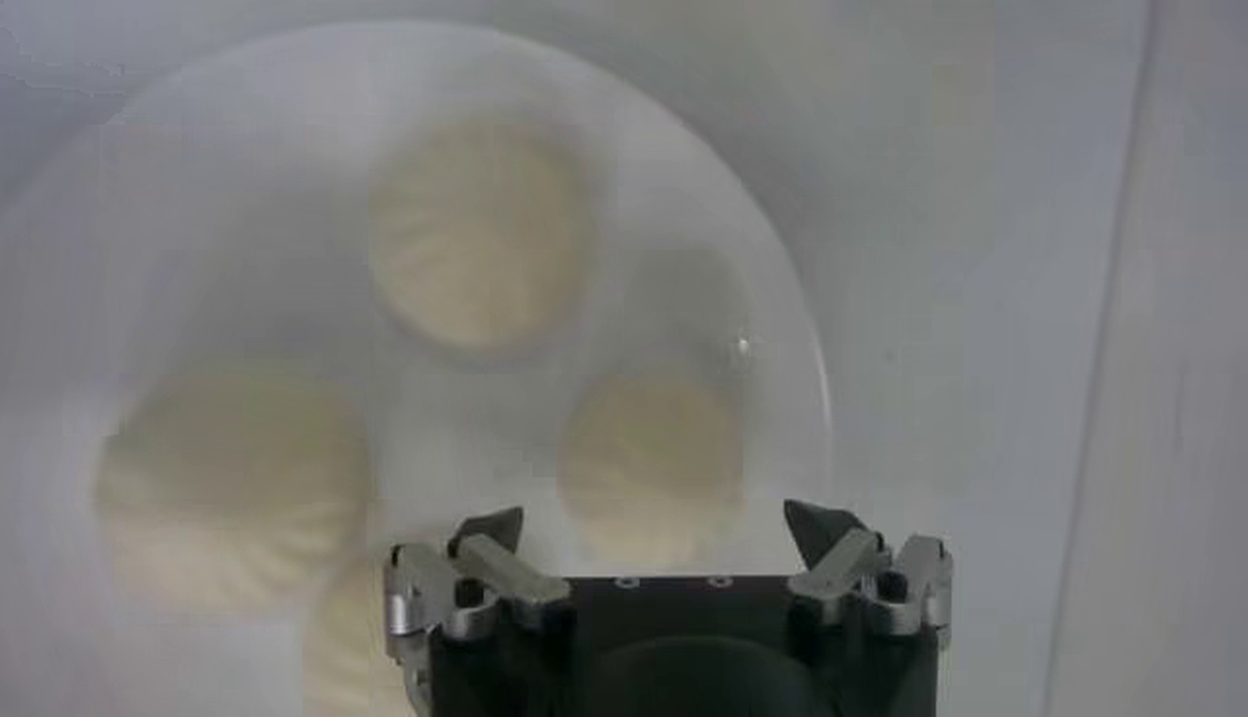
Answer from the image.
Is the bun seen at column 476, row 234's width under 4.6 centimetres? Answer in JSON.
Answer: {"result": false}
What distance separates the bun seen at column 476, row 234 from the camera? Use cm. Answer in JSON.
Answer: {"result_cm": 24.9}
